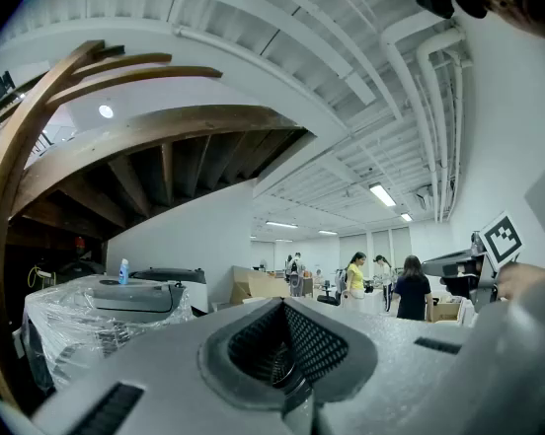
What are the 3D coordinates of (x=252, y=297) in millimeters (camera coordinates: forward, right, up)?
(1238, -189, -726)

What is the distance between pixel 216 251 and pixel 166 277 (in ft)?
2.651

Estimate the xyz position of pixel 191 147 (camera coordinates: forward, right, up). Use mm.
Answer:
(870, -533, 463)

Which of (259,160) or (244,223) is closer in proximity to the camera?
(259,160)

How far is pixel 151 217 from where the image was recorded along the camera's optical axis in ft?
4.590

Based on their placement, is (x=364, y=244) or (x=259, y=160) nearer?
(x=259, y=160)

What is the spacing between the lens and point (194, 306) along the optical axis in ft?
3.553

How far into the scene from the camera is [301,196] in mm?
3163

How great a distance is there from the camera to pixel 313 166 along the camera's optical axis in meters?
2.086

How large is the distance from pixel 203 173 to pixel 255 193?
3.919ft

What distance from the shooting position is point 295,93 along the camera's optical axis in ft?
2.831

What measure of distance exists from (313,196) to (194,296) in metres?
2.807

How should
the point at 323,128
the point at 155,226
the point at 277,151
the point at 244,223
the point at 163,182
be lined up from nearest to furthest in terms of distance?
the point at 163,182
the point at 323,128
the point at 155,226
the point at 277,151
the point at 244,223

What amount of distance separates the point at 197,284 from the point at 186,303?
0.770m

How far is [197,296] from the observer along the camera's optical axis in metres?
1.140

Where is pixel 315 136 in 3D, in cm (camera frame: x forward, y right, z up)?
(130.8, 40.4, 78.3)

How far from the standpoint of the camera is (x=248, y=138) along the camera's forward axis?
3.847 ft

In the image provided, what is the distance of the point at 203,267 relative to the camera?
1.679m

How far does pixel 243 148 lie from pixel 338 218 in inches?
157.97

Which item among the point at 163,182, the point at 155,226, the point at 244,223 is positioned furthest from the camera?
the point at 244,223

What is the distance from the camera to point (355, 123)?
109.7 cm

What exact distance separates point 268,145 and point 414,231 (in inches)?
219.42
